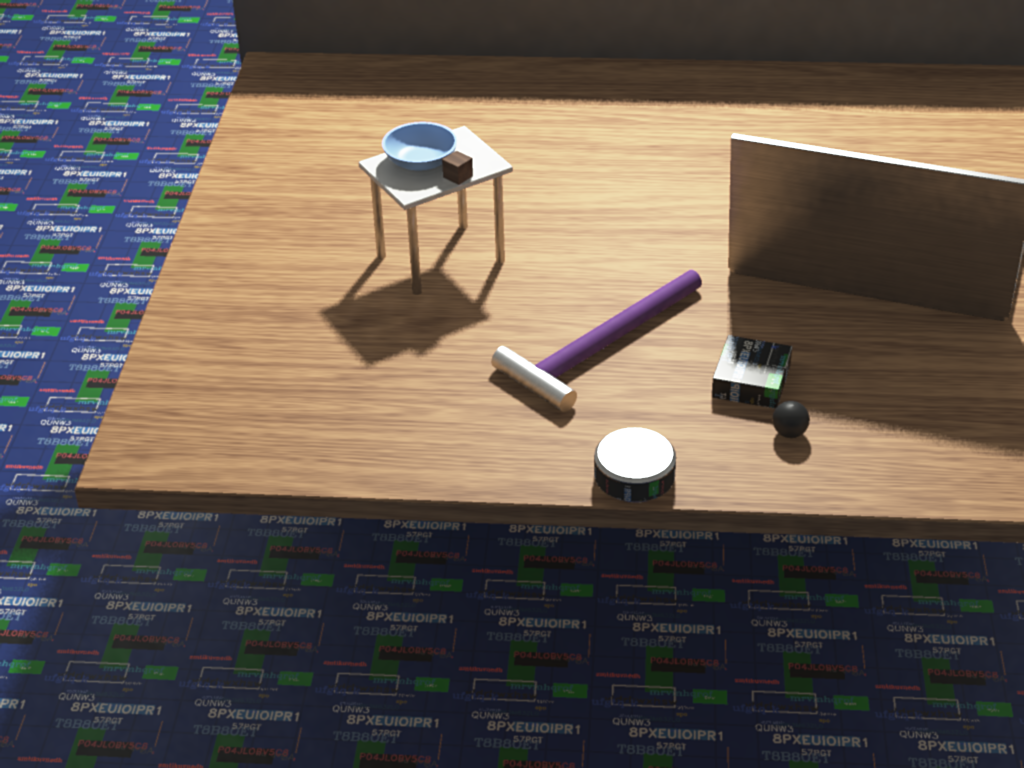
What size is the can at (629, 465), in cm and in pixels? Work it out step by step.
Real span ≈ 8.3 cm
Opposite edges: (594, 465), (675, 465)
Span in the image = 675 - 594 = 81 px
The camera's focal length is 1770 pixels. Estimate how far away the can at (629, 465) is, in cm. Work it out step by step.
Distance = focal length * real span / span in the image = 1770 * 8.3 / 81 = 181.4 cm
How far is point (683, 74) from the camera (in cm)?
250.5
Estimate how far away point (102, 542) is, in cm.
268.6
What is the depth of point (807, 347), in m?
2.02
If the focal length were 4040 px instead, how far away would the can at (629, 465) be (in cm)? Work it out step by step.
Distance = focal length * real span / span in the image = 4040 * 8.3 / 81 = 414.0 cm
